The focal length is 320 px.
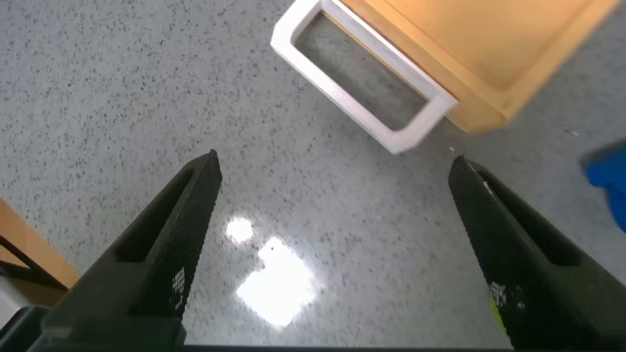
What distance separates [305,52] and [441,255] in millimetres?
221

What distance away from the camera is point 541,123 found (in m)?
0.271

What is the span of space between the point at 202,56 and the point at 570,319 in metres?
0.321

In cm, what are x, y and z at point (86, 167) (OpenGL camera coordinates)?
(-22.7, 1.2, -31.9)

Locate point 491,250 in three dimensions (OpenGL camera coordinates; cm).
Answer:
(5.5, -2.1, -9.5)

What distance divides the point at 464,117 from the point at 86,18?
0.369m

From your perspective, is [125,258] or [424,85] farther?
[424,85]

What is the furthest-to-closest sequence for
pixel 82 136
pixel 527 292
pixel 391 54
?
pixel 82 136 > pixel 391 54 > pixel 527 292

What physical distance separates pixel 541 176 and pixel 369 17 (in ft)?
0.655

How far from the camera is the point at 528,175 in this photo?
0.273m

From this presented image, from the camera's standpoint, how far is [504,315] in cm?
8.8

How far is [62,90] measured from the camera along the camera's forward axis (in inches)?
12.59

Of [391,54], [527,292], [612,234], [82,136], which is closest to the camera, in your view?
[527,292]

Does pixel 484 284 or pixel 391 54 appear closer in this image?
pixel 391 54

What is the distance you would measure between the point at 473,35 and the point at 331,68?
12.2 centimetres

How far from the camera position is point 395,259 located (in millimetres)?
286

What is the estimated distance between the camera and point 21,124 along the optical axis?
1.068ft

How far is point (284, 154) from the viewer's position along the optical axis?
296 mm

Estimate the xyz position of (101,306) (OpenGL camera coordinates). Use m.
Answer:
(-0.044, -0.027, -0.066)

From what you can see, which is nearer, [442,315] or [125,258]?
[125,258]

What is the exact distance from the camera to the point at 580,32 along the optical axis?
0.649 feet

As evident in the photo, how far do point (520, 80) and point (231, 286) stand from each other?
0.287 meters

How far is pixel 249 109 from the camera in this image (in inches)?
11.76
